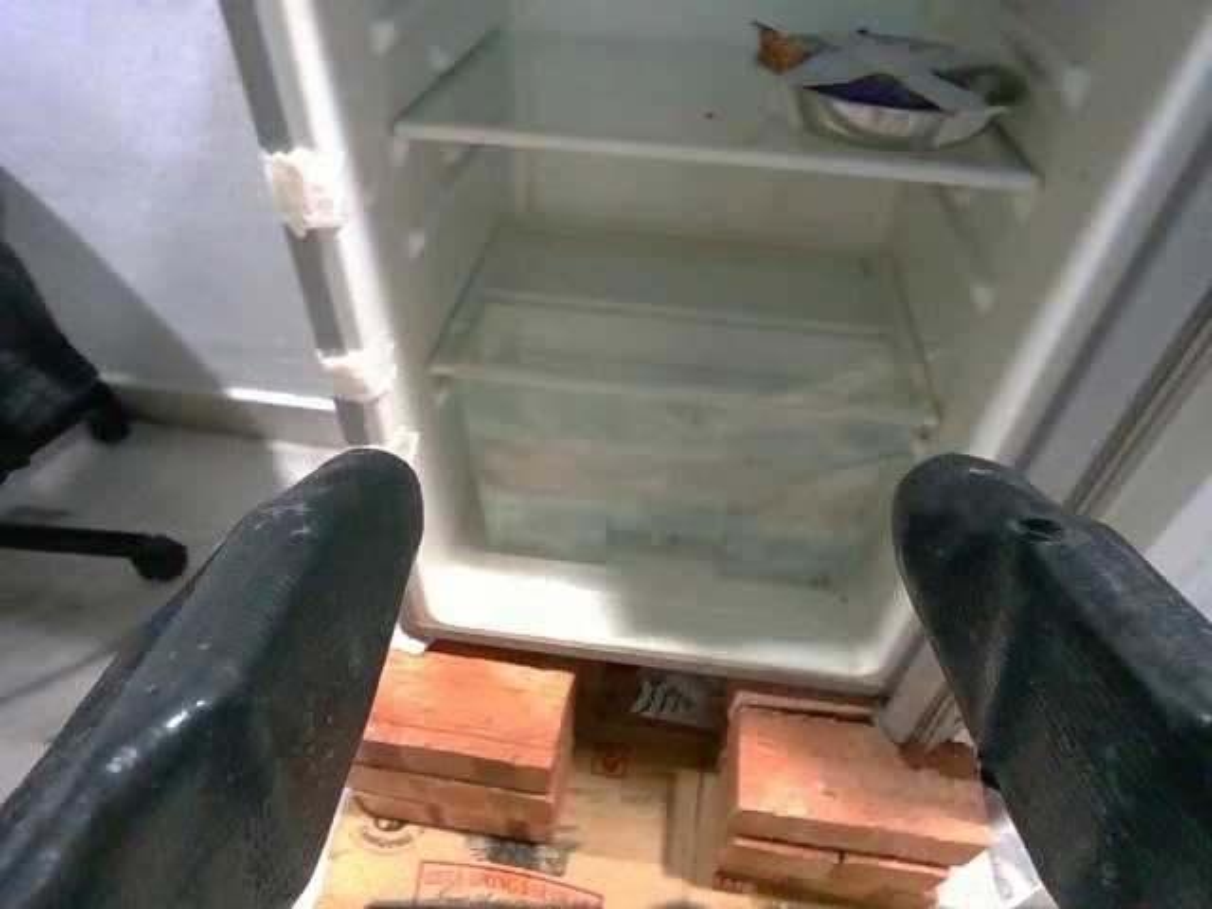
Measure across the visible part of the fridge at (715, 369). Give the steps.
Real size ≈ 45.6 cm
Endpoints: (326, 369), (1175, 369)
Apparent size = 1175 − 326 = 849 px
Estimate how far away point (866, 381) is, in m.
0.580
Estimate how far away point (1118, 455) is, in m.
0.391
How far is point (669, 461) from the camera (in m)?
0.623
